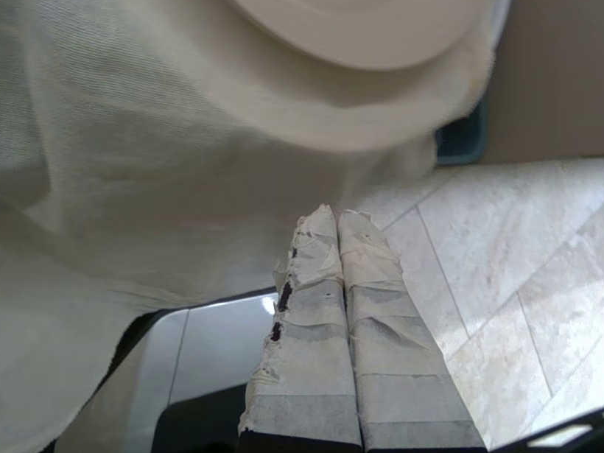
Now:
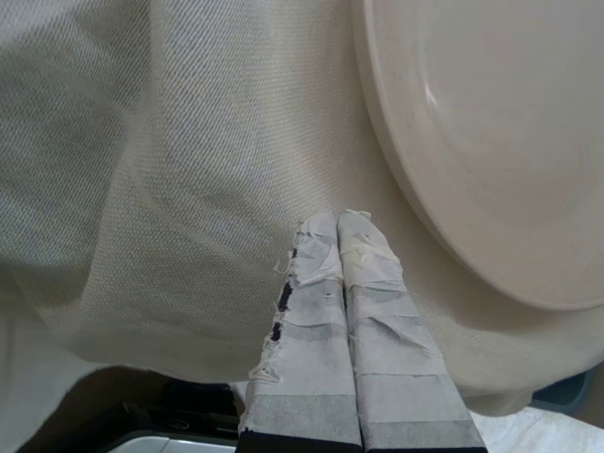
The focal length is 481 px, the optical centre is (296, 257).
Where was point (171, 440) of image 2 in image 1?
[192, 309]
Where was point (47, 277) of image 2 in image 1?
[20, 178]
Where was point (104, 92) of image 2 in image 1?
out of view
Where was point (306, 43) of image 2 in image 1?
out of view
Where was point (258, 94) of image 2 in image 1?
out of view
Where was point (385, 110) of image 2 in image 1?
out of view
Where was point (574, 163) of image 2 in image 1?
out of view
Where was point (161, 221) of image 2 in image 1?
[75, 99]
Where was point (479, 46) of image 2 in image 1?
out of view
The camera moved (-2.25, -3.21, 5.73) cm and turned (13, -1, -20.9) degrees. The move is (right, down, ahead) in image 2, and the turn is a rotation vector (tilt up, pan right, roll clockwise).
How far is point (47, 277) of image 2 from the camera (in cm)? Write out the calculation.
Match in image 1: (20, 178)
Lens distortion: small
Without the rotation = (20, 178) rotated by (-13, 1, 20.9) degrees = (65, 198)
Shift in y = 198 - 277 = -79 px
Pixels from centre = 198 - 257 = -59 px
Depth = (focal length * move down - pixels from centre * move ahead) / shift = (481 * (-3.21) - (-59) * 5.73) / (-79) = (-1544.01 - (-338.07)) / (-79) = -1205.94 / (-79) = 15.3 cm
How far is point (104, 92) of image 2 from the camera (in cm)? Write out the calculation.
Match in image 1: out of view, so can't triangulate
Estimated depth ~ 12.2 cm
